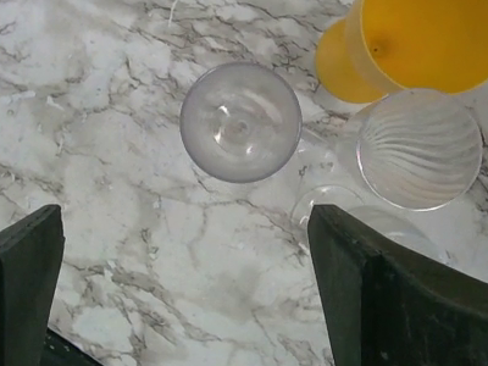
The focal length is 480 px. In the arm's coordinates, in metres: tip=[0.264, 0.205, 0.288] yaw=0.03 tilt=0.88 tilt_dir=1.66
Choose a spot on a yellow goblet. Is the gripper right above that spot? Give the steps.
Yellow goblet: at (426, 18)
Where the gripper would land: (218, 173)
Offset right in the picture ≈ 0.133 m
Offset up in the picture ≈ 0.100 m
Picture right, in the arm's axes = (cos(yaw), sin(yaw)) = (cos(0.03), sin(0.03)) = (1.000, 0.030)
Picture up, in the arm's axes = (-sin(yaw), cos(yaw)) = (-0.030, 1.000)
Move = offset right × picture right + offset up × picture up = 0.133 × (1.000, 0.030) + 0.100 × (-0.030, 1.000) = (0.130, 0.104) m
New position = tip + move = (0.264, 0.205) + (0.130, 0.104) = (0.394, 0.309) m
Length of the move = √(0.130² + 0.104²) = 0.166 m
Lined up (within 0.02 m)? 0.166 ≥ 0.02, so no
